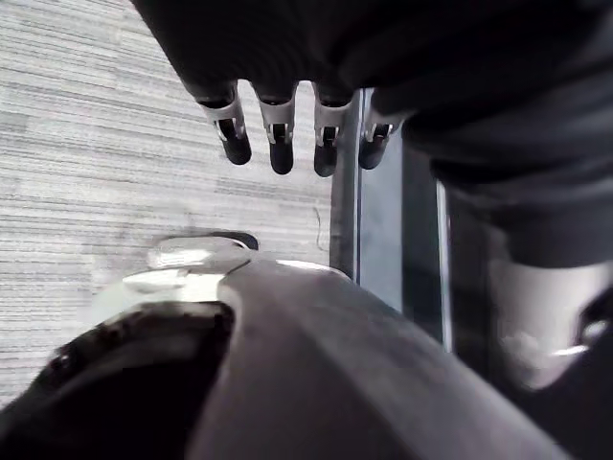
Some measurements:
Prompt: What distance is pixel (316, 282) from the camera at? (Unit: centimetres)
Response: 13.2 cm

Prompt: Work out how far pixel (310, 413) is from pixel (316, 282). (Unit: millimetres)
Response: 60 mm

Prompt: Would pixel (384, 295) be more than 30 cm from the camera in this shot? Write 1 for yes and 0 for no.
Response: 1

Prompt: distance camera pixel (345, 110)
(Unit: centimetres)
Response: 12.3 cm

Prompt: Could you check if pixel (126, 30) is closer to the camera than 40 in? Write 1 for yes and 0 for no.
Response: 1

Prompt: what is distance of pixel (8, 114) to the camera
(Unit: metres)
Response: 0.490 m

